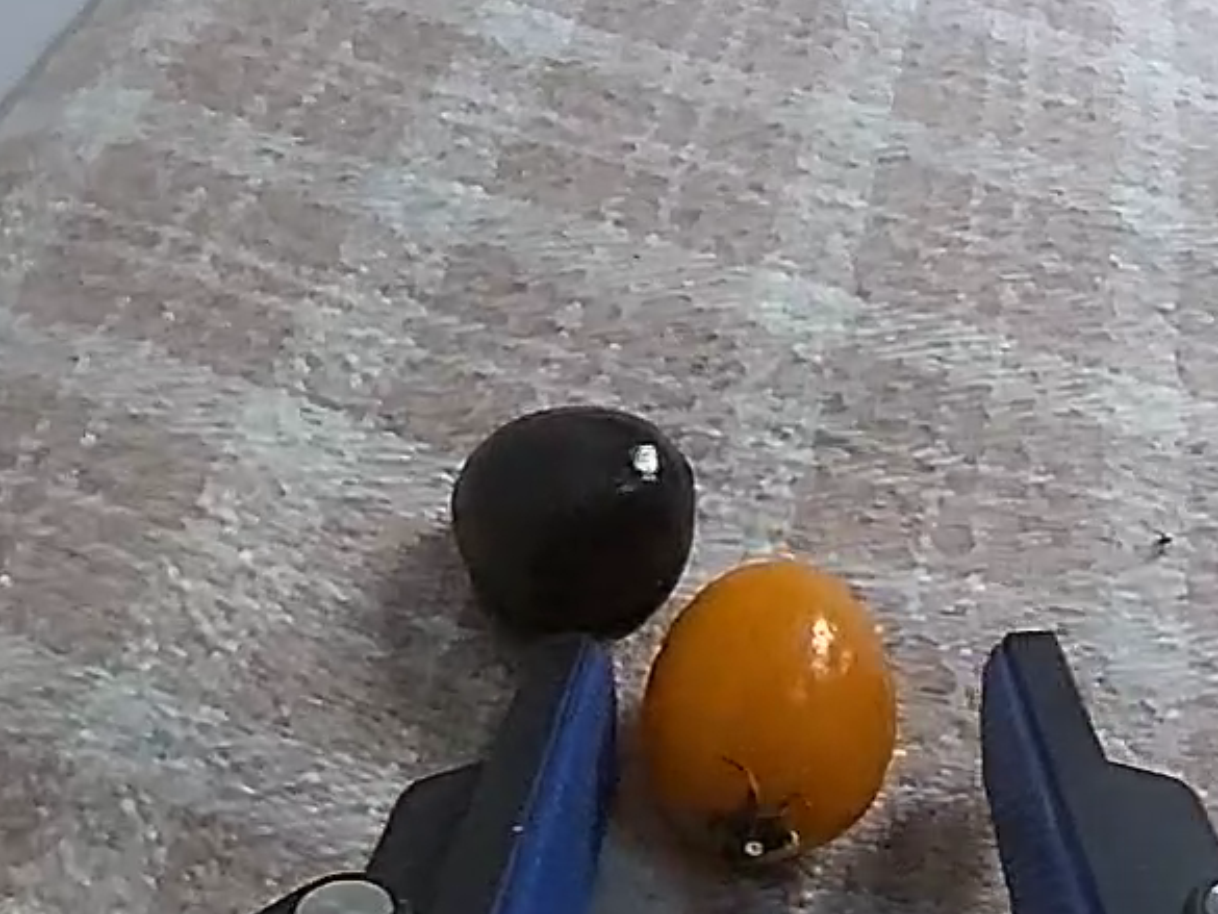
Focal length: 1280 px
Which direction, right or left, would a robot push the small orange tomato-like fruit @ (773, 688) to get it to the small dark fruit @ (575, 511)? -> left
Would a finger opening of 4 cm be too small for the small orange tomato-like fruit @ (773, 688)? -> nope
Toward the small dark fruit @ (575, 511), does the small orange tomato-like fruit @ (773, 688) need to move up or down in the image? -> up
